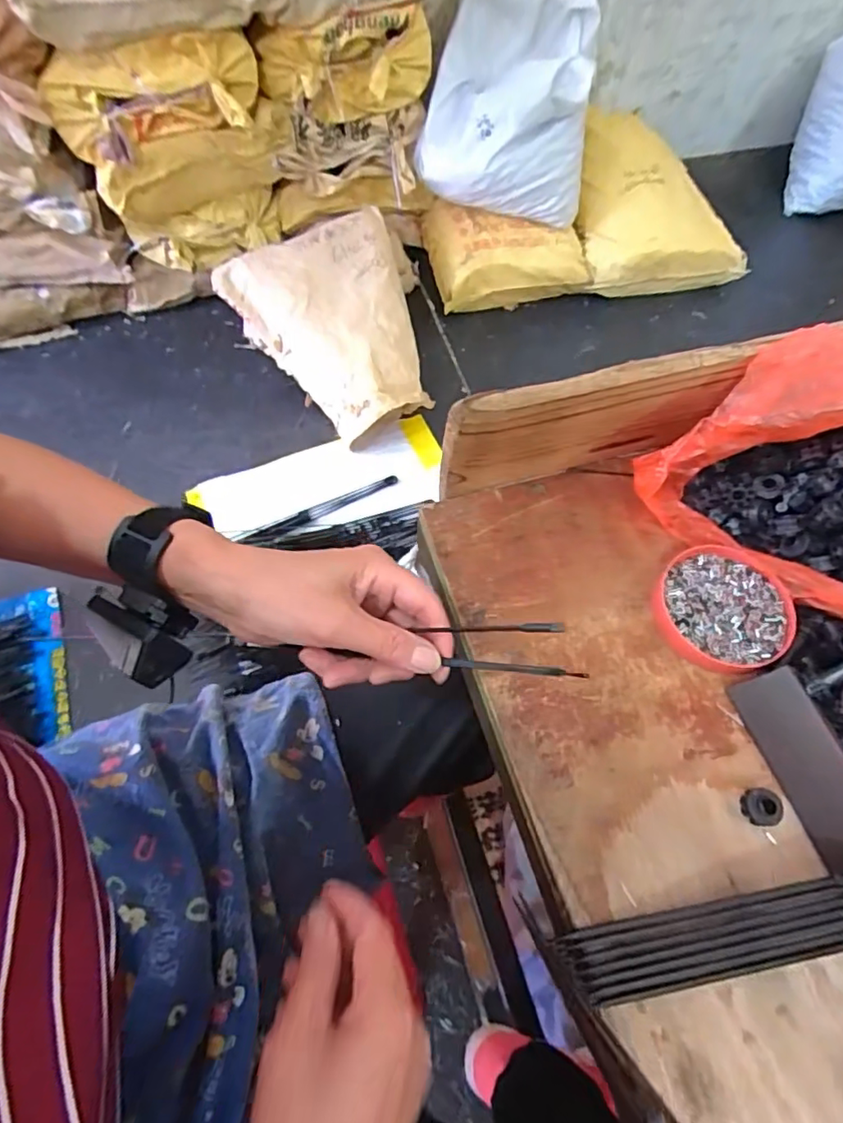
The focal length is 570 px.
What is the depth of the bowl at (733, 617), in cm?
35.5
